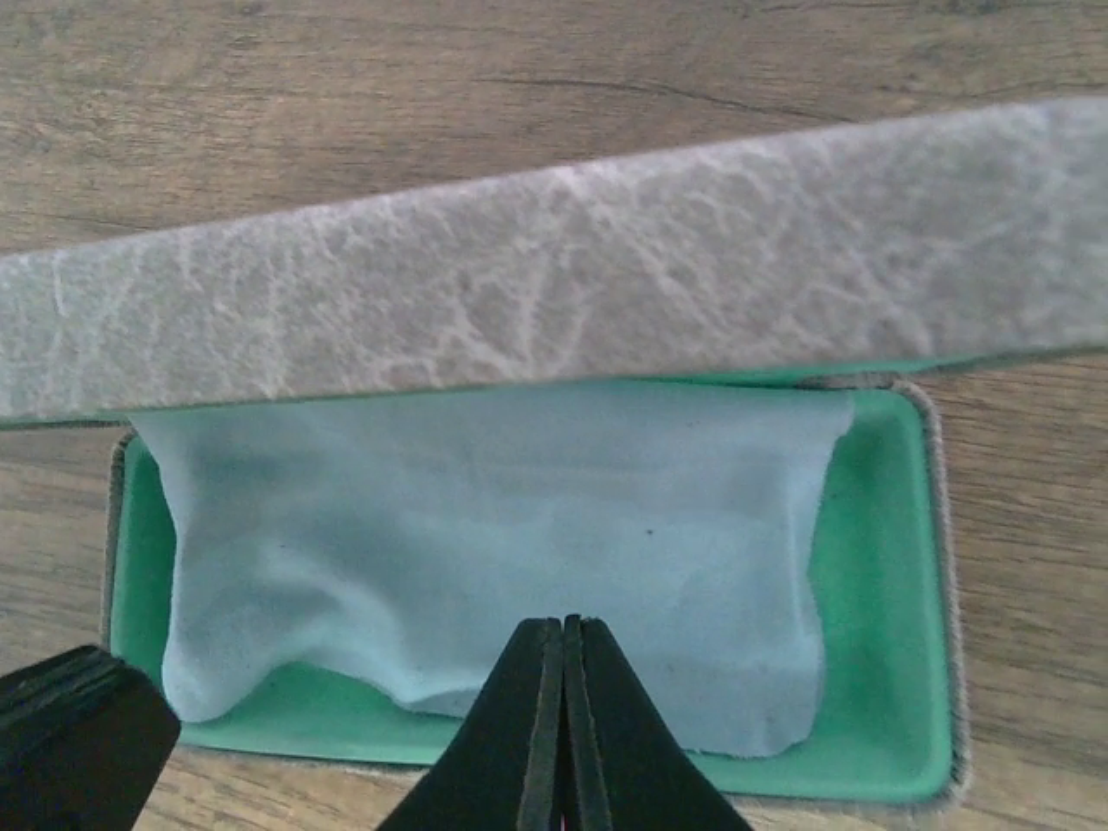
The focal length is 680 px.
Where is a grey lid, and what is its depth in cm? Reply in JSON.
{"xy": [937, 238], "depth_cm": 4.4}
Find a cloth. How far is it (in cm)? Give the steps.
Position in the image: (374, 541)
Edges: (179, 539), (805, 574)
Span in pixels = sqrt((805 - 179)^2 + (574 - 539)^2) = 627 px
Actual span ≈ 11.7 cm
Depth = focal length * actual span / span in pixels = 680 * 11.7 / 627 = 12.7 cm
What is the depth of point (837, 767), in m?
0.105
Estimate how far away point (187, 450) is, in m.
0.128
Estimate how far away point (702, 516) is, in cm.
11.5
